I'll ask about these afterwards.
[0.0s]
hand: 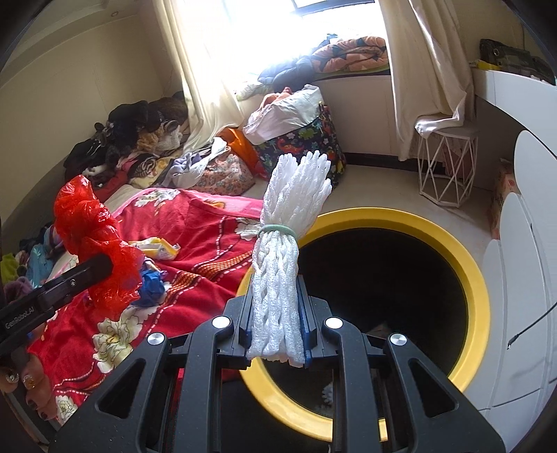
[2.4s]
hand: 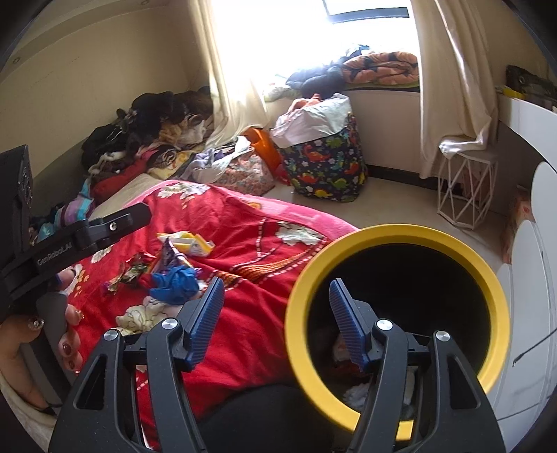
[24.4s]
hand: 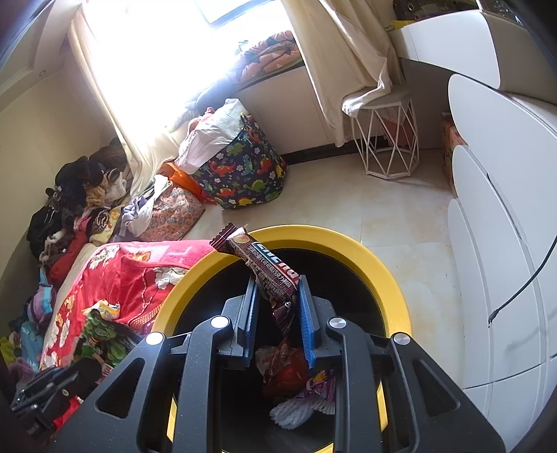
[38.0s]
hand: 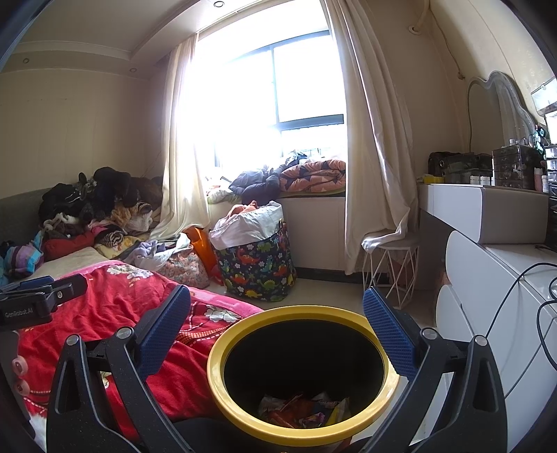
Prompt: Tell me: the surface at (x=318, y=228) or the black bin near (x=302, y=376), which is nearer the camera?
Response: The black bin near (x=302, y=376).

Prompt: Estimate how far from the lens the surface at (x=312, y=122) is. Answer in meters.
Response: Around 2.06 meters.

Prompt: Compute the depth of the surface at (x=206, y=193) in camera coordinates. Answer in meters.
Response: Around 1.90 meters.

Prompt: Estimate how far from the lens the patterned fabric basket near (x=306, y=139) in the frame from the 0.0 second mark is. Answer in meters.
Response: Around 1.06 meters.

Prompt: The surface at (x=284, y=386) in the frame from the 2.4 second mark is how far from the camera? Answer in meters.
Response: Around 0.20 meters.

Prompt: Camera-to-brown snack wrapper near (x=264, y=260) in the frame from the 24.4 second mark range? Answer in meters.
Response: Around 0.12 meters.

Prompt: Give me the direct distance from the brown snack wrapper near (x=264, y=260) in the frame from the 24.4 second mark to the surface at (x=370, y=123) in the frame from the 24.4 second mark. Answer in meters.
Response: Around 0.94 meters.

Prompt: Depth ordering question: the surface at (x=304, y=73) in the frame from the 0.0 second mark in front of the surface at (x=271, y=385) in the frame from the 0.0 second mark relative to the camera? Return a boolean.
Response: False

